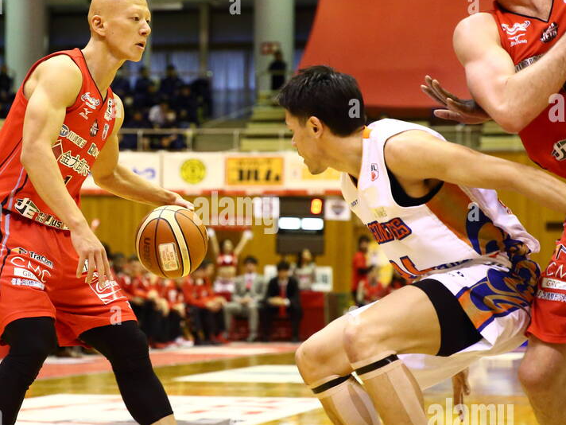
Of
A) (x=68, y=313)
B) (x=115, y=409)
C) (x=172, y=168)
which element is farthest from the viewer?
(x=172, y=168)

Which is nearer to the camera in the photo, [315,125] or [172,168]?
[315,125]

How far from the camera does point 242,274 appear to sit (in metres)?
20.7

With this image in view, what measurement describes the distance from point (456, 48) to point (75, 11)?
25.6m

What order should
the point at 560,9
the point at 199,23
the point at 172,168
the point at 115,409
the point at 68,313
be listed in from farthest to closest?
1. the point at 199,23
2. the point at 172,168
3. the point at 115,409
4. the point at 68,313
5. the point at 560,9

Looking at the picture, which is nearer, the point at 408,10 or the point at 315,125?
the point at 315,125

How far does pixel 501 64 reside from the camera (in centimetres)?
310

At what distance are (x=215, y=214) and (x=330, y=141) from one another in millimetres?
18615

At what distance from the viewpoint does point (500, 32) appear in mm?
3251

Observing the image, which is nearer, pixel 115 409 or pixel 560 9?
pixel 560 9

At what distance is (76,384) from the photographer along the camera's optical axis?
32.1 feet

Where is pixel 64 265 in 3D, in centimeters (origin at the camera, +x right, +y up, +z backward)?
(-77, -19, -383)

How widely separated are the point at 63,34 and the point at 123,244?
7.38 metres

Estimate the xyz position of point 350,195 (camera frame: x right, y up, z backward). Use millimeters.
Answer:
(211, 53, -3463)

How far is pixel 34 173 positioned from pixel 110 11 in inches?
27.6

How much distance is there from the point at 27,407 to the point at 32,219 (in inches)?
162

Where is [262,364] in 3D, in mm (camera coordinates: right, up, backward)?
(-240, -1796, -12909)

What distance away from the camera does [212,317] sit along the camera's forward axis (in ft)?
60.2

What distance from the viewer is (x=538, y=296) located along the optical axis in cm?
323

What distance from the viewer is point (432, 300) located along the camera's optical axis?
125 inches

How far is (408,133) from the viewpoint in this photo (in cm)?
320

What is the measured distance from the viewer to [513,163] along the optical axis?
124 inches

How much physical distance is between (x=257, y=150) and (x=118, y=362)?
18.1 metres
